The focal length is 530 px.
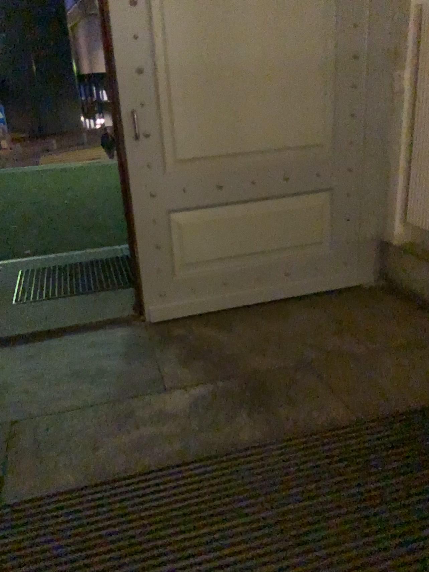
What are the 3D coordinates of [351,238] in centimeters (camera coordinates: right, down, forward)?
(85, -29, 326)

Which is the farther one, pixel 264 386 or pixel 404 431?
pixel 264 386

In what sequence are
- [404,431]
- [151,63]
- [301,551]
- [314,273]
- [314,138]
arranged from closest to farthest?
[301,551], [404,431], [151,63], [314,138], [314,273]

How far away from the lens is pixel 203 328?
2974 mm

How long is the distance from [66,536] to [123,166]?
5.86ft

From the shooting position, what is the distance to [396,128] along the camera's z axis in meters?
3.03

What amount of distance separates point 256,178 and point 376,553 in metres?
1.99

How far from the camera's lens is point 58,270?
3944 millimetres

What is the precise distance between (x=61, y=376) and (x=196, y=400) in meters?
0.72

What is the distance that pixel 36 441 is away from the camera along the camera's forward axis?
6.98ft

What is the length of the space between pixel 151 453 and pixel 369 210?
2000 millimetres

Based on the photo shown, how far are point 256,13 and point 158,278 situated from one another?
4.90ft

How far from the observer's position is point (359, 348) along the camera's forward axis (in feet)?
8.79

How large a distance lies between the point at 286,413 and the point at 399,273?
1.43m

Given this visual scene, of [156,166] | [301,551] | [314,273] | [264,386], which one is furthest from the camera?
[314,273]

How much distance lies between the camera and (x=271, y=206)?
305 cm

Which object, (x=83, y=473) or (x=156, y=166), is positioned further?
(x=156, y=166)

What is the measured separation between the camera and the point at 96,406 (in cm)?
233

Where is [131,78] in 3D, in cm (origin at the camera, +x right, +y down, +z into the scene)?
(-42, -104, 262)

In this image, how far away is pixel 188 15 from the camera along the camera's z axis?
258cm

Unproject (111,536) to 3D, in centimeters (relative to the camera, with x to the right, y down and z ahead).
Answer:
(-33, 79, 169)

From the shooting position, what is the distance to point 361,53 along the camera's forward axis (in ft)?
9.38
